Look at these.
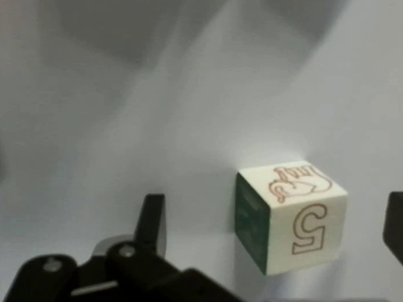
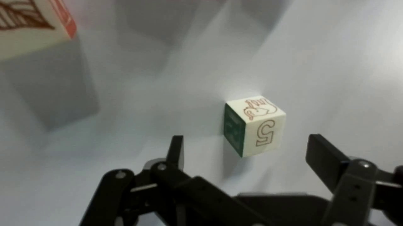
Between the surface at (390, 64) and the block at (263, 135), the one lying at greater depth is the surface at (390, 64).
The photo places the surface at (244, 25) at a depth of 14.4 cm.
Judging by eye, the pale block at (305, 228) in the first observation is 14.7 cm from the camera.
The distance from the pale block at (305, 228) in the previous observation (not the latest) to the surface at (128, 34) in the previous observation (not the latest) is 8.9 cm.
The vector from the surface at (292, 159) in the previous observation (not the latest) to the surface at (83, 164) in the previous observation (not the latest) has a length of 8.2 cm.
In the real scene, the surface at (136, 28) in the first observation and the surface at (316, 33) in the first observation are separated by 6.5 cm, point to point.
